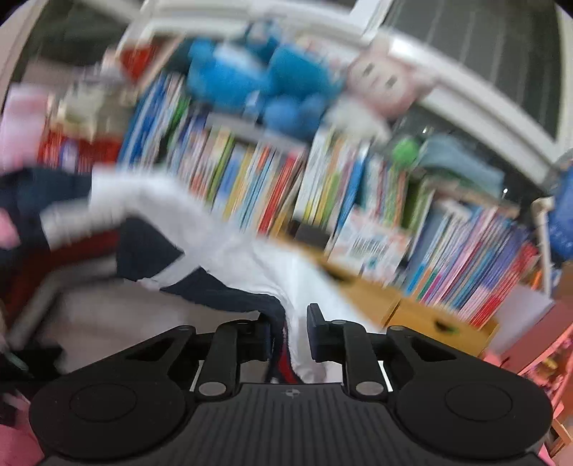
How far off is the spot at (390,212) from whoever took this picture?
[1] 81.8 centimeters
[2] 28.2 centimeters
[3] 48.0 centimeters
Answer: 3
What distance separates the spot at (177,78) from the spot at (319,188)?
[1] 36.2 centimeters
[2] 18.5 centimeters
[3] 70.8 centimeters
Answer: 1
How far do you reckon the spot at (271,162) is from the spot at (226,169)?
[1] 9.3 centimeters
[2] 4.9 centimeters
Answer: 1
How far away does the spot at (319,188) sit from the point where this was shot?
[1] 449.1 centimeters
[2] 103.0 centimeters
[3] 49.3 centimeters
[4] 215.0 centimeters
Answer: 3
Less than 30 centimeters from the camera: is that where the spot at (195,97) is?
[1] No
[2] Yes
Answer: 1
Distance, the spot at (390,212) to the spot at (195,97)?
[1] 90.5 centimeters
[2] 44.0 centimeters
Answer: 2
